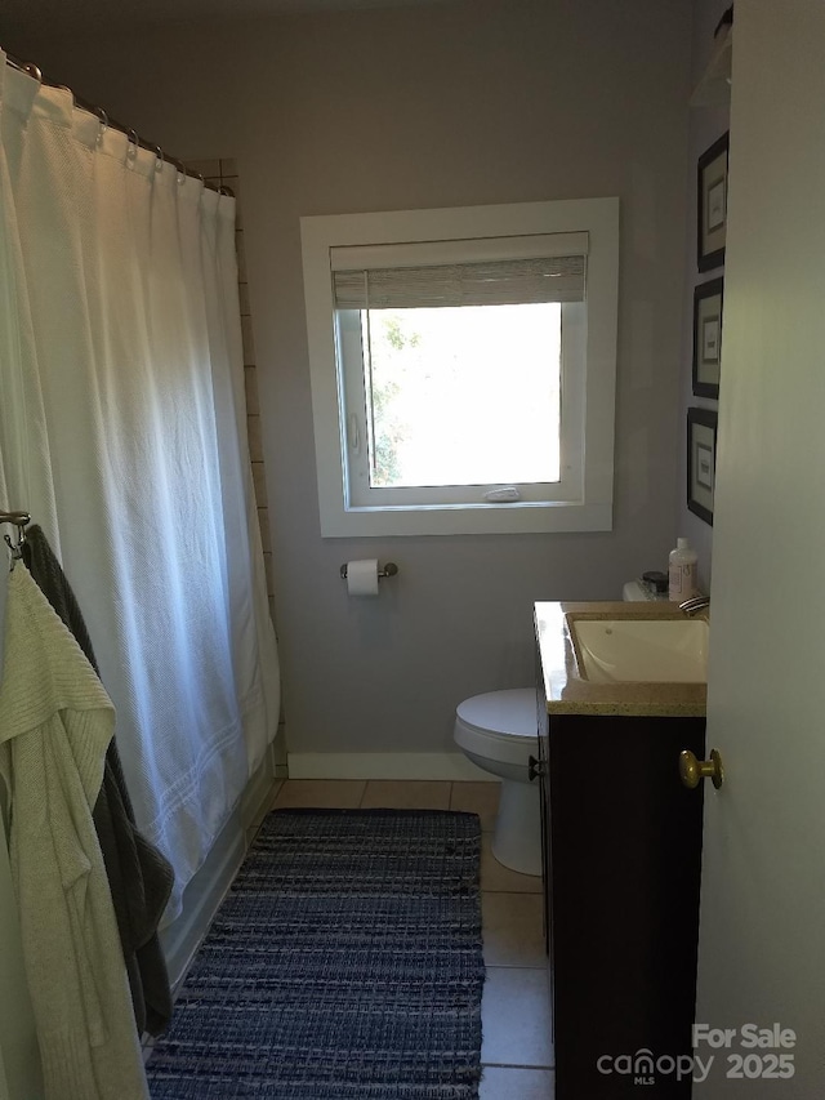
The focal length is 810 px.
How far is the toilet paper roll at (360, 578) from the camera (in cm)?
271.5
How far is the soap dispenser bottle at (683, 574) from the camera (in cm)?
214.3
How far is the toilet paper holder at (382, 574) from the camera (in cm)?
276.4
